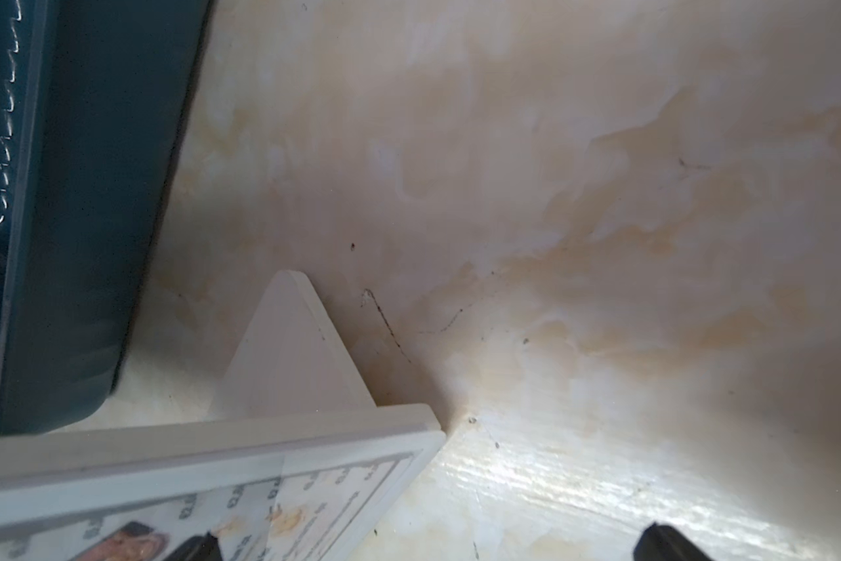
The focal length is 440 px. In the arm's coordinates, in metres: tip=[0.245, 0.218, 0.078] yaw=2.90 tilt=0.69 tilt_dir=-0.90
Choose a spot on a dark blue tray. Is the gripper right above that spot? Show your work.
Dark blue tray: at (42, 27)
Going straight down, the gripper lands at: (543, 452)
Offset right in the picture ≈ -0.168 m
Offset up in the picture ≈ 0.143 m
Picture right, in the arm's axes = (cos(yaw), sin(yaw)) = (cos(2.90), sin(2.90)) = (-0.971, 0.239)
Picture up, in the arm's axes = (-sin(yaw), cos(yaw)) = (-0.239, -0.971)
Move = offset right × picture right + offset up × picture up = -0.168 × (-0.971, 0.239) + 0.143 × (-0.239, -0.971) = (0.129, -0.179) m
Target = tip + move = (0.245, 0.218) + (0.129, -0.179) = (0.374, 0.039) m
Distance to move = √(0.129² + (-0.179)²) = 0.221 m
Lined up (within 0.02 m)? 0.221 ≥ 0.02, so no
